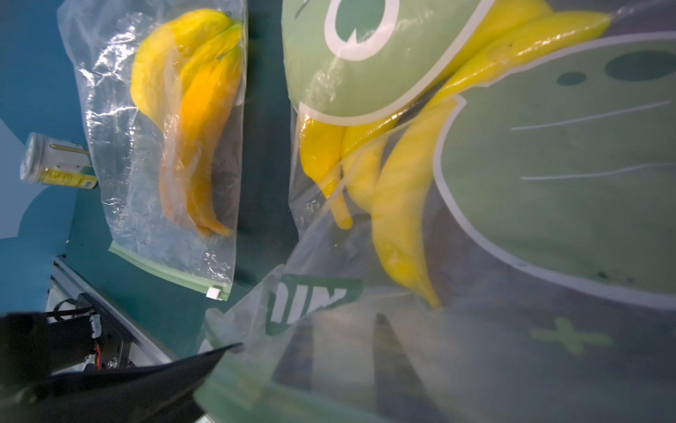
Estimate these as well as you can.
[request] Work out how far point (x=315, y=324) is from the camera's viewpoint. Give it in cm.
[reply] Approximately 9.6 cm.
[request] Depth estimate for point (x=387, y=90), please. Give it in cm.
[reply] Approximately 14.1 cm.
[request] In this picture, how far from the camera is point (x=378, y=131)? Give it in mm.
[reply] Approximately 156 mm.
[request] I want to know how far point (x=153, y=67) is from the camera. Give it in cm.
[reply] Approximately 24.5 cm.
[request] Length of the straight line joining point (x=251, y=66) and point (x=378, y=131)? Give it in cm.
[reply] Approximately 19.6 cm.
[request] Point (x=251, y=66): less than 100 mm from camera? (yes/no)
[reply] No.
